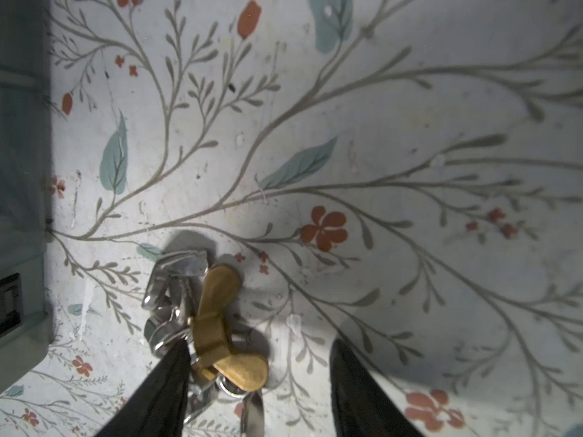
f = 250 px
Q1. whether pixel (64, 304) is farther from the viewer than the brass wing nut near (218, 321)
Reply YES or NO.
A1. YES

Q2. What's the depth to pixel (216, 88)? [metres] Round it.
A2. 0.08 metres

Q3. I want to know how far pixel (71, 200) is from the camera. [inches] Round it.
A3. 4 inches

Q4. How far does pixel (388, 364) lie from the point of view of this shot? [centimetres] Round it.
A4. 10 centimetres

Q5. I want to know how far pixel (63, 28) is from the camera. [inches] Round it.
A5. 3 inches

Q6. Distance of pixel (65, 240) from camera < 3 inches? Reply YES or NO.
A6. NO

